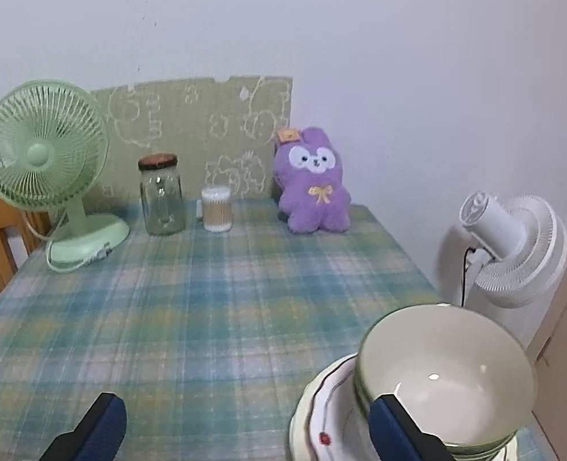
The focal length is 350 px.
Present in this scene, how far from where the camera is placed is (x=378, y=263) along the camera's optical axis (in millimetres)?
564

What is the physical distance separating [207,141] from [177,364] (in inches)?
19.18

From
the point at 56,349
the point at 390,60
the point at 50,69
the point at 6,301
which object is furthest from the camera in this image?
the point at 390,60

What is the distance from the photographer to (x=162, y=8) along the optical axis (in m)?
0.565

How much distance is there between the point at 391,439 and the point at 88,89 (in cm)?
75.6

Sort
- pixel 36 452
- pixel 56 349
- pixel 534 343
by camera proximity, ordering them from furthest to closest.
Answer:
1. pixel 534 343
2. pixel 56 349
3. pixel 36 452

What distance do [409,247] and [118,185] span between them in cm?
72.2

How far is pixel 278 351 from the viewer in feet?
1.228

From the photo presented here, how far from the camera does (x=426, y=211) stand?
0.853 m

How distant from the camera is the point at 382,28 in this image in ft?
2.128

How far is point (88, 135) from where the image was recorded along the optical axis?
0.451 m

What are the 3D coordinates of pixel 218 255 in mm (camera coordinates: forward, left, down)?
(563, 105, 40)

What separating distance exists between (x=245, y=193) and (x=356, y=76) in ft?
1.167

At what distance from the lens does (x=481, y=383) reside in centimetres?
21.4

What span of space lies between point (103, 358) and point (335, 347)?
270 mm

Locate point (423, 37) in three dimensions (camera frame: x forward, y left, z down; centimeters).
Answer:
(66.5, -31.8, -44.7)

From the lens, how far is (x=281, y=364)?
0.356m

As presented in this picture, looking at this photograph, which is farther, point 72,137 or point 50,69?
point 50,69

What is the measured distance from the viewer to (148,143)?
678mm

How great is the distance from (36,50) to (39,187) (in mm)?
363

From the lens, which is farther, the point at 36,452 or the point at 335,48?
the point at 335,48

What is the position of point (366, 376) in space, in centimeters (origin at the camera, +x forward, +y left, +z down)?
(19.6, -5.2, 8.6)

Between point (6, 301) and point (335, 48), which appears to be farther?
point (335, 48)
